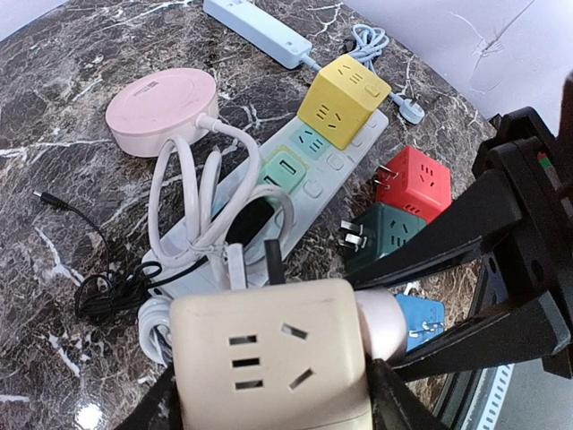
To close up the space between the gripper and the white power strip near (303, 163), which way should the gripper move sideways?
right
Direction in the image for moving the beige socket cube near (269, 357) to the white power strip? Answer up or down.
up
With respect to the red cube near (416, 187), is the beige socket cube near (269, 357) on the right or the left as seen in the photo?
left
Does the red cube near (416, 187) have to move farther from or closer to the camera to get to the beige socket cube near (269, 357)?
closer
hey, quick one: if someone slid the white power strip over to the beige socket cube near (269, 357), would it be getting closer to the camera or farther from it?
closer
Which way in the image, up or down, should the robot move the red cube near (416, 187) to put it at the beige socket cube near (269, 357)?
down
